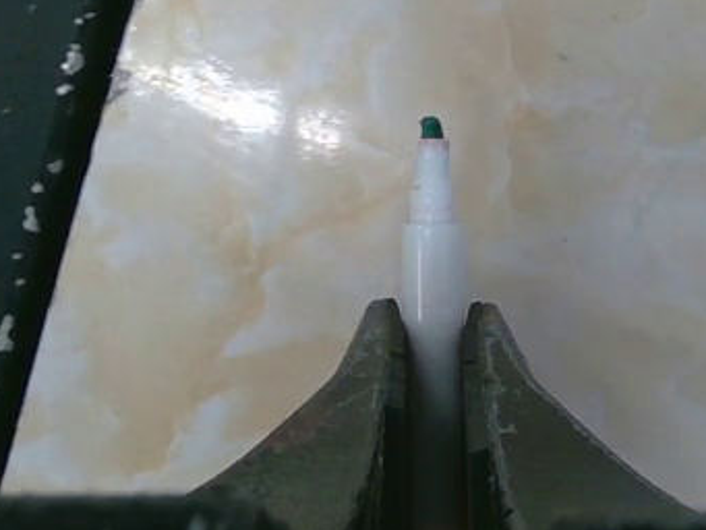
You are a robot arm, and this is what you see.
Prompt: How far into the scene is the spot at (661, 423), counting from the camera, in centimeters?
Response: About 16.4 cm.

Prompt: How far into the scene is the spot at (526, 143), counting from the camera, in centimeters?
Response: About 14.7 cm.

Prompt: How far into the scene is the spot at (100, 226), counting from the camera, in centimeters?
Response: About 16.3 cm.

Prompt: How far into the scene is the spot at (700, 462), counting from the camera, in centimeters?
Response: About 16.6 cm.

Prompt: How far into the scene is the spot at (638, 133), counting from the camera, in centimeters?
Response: About 14.4 cm.

